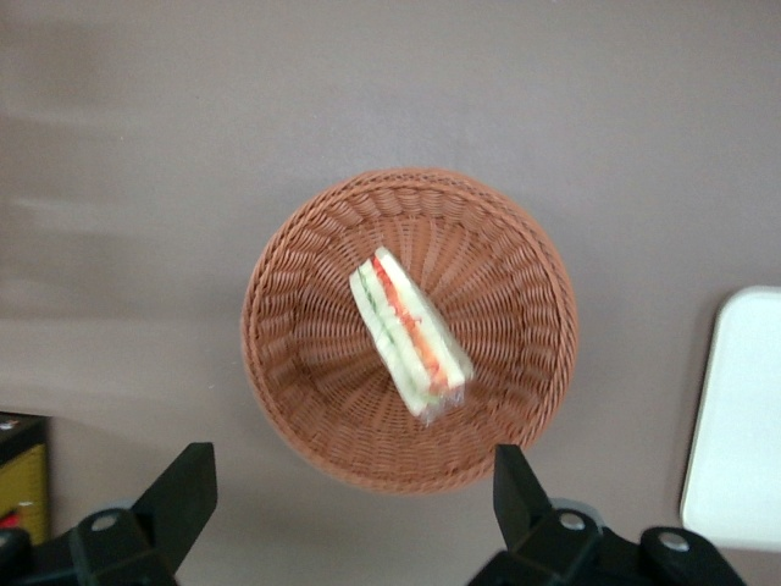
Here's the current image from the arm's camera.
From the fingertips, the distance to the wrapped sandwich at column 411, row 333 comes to 8.1 in.
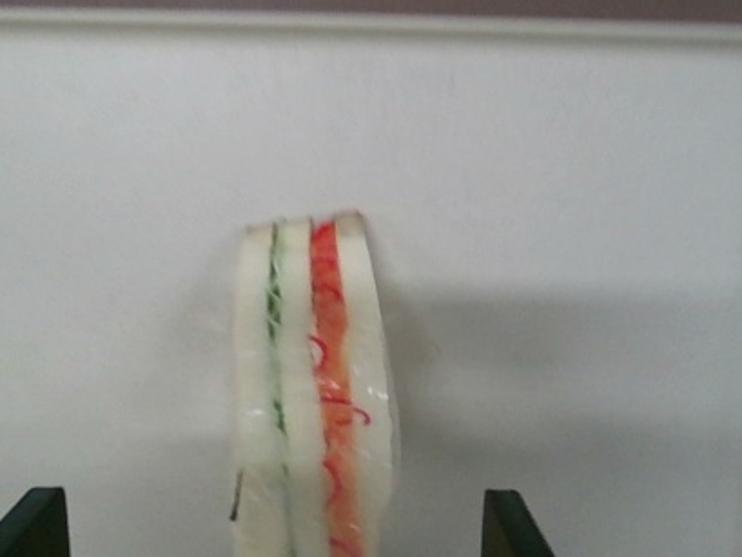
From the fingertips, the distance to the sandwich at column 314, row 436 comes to 2.3 in.
